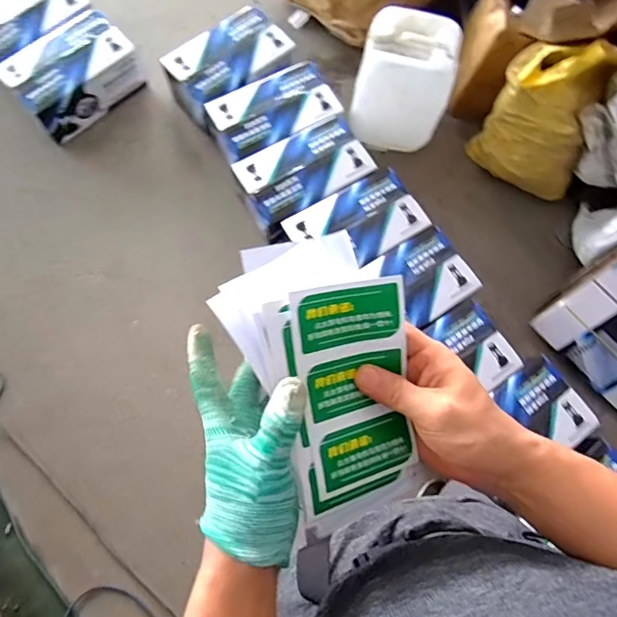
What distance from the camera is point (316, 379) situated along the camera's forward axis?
36.0cm

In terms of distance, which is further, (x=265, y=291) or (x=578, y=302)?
(x=578, y=302)

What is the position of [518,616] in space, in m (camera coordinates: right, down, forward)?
(0.122, 0.179, 0.281)

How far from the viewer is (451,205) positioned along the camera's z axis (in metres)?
1.56

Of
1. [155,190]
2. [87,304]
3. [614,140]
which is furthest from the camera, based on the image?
[155,190]

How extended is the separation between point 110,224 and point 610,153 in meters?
1.54

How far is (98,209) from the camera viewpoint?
1.56 m

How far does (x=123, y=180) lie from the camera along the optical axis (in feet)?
5.28

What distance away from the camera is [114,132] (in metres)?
1.63

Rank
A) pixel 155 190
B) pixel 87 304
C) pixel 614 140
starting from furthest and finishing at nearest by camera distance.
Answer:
pixel 155 190, pixel 87 304, pixel 614 140

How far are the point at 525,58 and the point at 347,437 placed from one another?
1.33 m

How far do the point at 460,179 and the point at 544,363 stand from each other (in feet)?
2.15

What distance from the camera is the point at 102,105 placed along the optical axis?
61.69 inches

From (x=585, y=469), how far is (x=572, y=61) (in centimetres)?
119.8

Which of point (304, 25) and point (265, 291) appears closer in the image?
point (265, 291)

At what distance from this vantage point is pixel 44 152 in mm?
1595

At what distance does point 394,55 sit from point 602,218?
0.83 metres

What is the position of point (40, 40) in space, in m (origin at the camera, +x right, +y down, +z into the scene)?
(-0.889, -0.893, 1.505)

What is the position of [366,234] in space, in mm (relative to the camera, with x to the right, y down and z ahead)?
(170, -220, 1371)

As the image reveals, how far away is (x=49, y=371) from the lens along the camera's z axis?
1392mm

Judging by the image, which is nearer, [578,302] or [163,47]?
[578,302]

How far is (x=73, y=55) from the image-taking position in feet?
4.82

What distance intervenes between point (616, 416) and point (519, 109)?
0.95 metres
